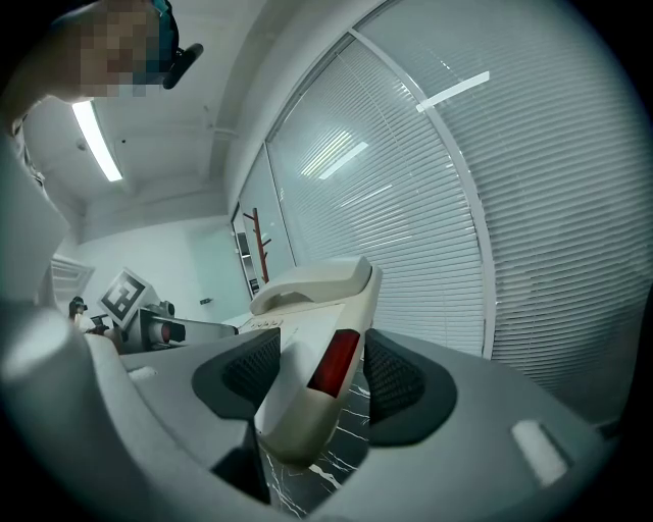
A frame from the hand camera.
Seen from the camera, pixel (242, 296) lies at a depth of 260 centimetres.
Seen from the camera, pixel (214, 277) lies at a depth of 236 centimetres.
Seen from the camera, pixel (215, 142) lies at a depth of 183 centimetres.
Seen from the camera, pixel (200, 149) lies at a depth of 177 centimetres.
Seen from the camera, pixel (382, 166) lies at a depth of 56 centimetres.
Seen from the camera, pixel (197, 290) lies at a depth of 216 centimetres.
